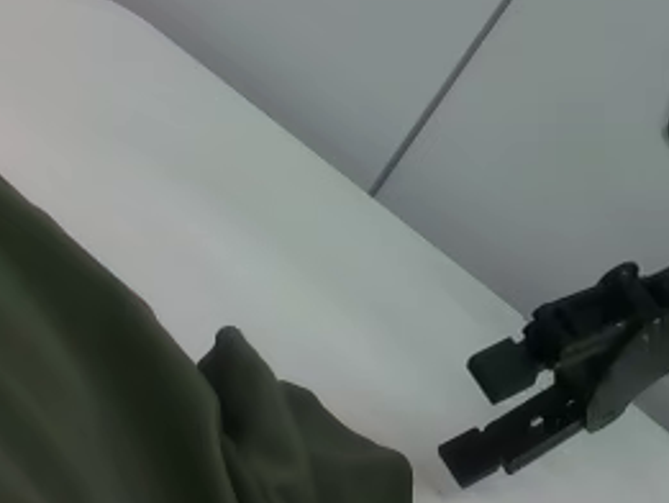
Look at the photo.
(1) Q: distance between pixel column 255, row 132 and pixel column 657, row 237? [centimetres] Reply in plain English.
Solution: About 24.1 cm.
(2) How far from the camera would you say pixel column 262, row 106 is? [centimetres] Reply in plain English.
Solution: Roughly 96.8 cm.
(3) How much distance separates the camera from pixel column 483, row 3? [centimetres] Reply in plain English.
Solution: About 91.7 cm.
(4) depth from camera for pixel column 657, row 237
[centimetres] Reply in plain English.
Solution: It's 90.1 cm away.
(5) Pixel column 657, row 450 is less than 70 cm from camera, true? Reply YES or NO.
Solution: NO
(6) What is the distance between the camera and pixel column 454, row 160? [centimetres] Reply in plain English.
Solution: Around 93.6 cm.
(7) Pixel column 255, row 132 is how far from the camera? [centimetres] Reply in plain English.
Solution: I'd estimate 90.1 cm.
